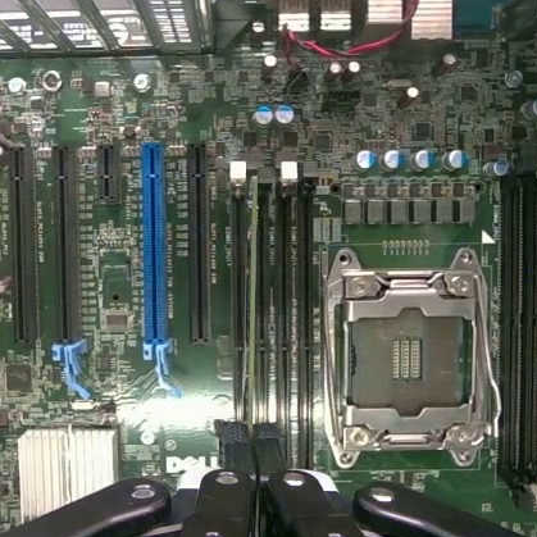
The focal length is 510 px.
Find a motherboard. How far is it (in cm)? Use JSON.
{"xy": [341, 251], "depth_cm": 23.5}
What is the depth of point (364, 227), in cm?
23.5
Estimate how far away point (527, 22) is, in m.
0.22
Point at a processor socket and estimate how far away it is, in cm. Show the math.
Location: (409, 382)
Edge pixels: (410, 271), (412, 449)
Size in the image = √((412 - 410)² + (449 - 271)²) = 178 px
Physical size ≈ 8.3 cm
Depth = focal length · physical size / size in the image = 510 · 8.3 / 178 = 23.8 cm
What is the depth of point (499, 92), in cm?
23.2
